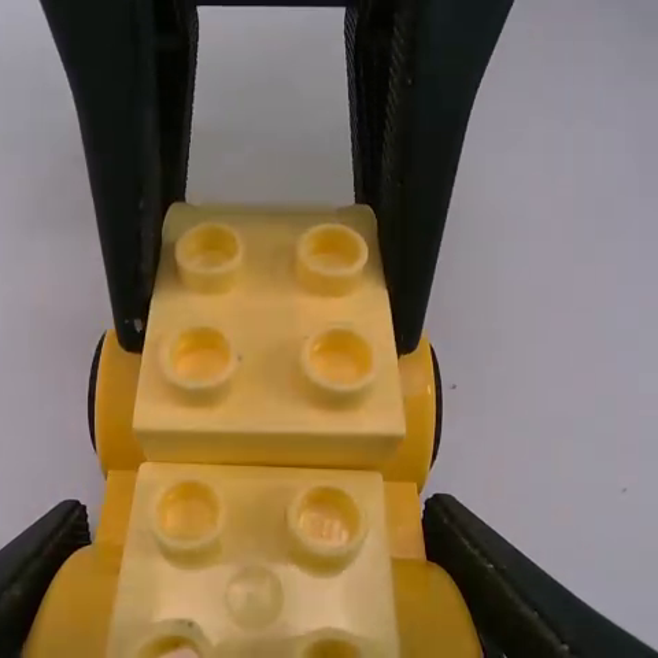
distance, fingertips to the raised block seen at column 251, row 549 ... 3.4 centimetres.
